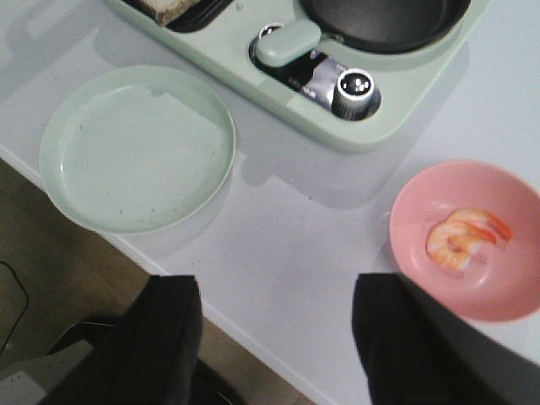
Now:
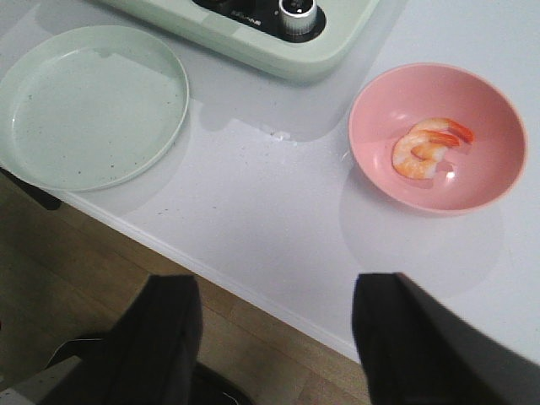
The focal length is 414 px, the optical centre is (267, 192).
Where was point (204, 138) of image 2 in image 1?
[243, 193]
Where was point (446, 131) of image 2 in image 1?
[485, 224]
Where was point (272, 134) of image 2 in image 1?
[310, 197]
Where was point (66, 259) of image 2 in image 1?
[85, 239]
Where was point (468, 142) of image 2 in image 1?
[506, 239]
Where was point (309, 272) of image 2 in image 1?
[329, 348]
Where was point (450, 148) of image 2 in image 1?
[487, 242]
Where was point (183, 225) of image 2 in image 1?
[213, 280]
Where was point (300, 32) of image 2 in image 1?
[354, 111]
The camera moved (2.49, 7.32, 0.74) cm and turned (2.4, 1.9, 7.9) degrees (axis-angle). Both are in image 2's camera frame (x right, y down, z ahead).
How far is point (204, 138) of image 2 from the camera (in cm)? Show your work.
Match in image 1: (243, 193)
Lens distortion: small
Without the rotation = (243, 193) rotated by (-2.4, -1.9, -7.9) degrees = (231, 215)
Parallax in y = 215 − 138 = 77 px
Pixels from centre = 215 − 192 = 23 px
Depth = (focal length × move down − pixels from centre × move ahead) ÷ parallax = (414 × 7.32 − 23 × 0.74) ÷ 77 = (3030.48 − 17.02) ÷ 77 = 3013.46 ÷ 77 = 39.1 cm
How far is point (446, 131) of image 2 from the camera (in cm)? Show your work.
Match in image 1: (485, 224)
Lens distortion: small
Without the rotation = (485, 224) rotated by (-2.4, -1.9, -7.9) degrees = (472, 212)
Parallax in y = 212 − 131 = 81 px
Pixels from centre = 212 − 192 = 20 px
Depth = (focal length × move down − pixels from centre × move ahead) ÷ parallax = (414 × 7.32 − 20 × 0.74) ÷ 81 = (3030.48 − 14.8) ÷ 81 = 3015.68 ÷ 81 = 37.2 cm
